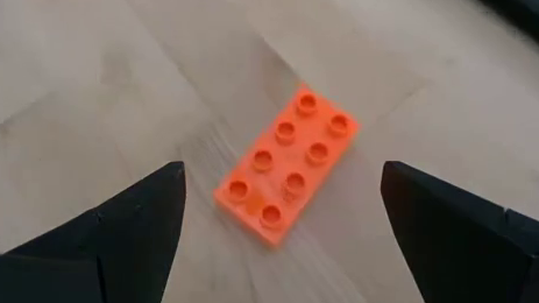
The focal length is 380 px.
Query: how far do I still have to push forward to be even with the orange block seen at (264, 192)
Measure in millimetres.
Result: 30
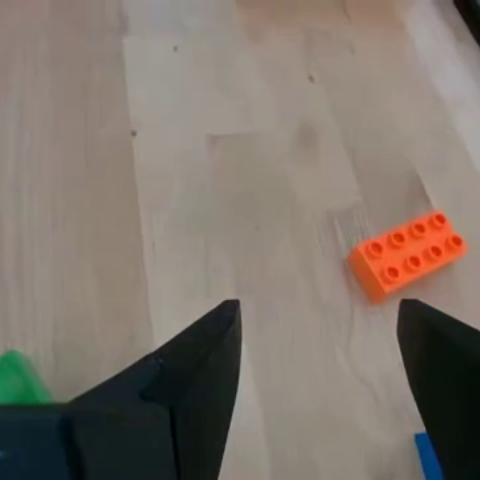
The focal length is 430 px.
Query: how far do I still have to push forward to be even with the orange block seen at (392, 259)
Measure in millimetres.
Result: 125
